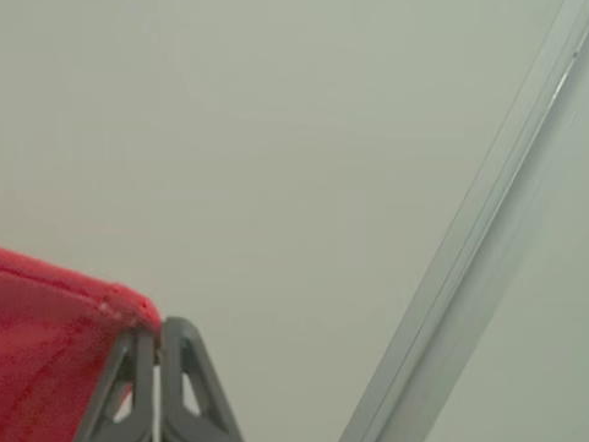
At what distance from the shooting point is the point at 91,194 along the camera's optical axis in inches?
21.72

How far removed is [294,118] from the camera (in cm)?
58.1

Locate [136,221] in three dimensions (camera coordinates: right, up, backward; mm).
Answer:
(-147, 2, -555)

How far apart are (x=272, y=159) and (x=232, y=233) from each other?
77 mm

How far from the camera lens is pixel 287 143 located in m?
0.58

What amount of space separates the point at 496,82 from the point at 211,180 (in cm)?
26.6

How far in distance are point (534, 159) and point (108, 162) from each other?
382 mm

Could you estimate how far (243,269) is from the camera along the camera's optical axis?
0.56 meters

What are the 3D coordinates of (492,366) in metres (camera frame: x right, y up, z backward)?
(0.173, -0.132, -0.585)

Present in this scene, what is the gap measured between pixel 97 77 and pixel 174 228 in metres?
0.16

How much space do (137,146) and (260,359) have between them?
0.754 ft

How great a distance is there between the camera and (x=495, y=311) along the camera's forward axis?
590 millimetres

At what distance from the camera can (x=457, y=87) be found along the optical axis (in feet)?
1.97

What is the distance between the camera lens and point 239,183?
570 mm

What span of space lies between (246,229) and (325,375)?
0.15 metres

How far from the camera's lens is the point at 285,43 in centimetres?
58.6

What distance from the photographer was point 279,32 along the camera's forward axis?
58.6 centimetres

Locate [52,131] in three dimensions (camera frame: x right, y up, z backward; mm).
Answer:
(-228, 87, -552)
